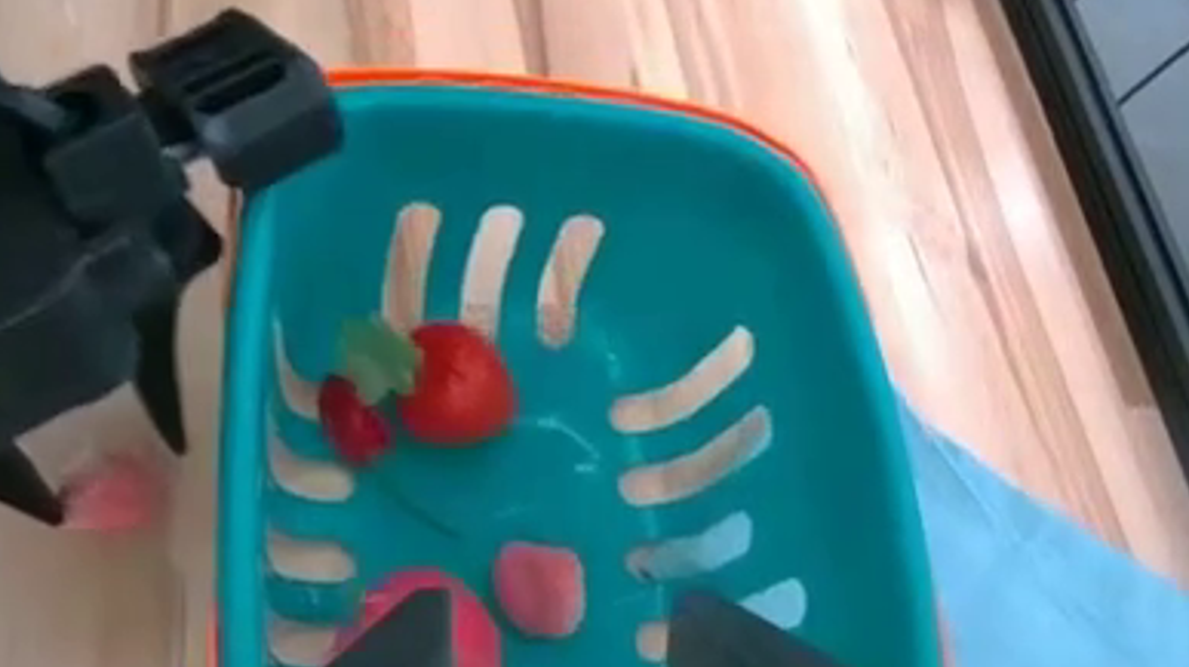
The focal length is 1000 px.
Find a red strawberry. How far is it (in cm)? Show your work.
Position in the image: (348, 416)
Edge pixels: (322, 385), (376, 457)
Span in pixels = sqrt((376 - 322)**2 + (457 - 385)**2) = 90 px
Actual span ~ 2.7 cm
Depth = focal length * actual span / span in pixels = 1000 * 2.7 / 90 = 30.0 cm
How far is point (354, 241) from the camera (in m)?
0.284
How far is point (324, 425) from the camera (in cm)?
30.8
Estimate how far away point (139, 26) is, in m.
0.367
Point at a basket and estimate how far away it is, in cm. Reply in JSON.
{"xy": [459, 182], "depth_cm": 27.9}
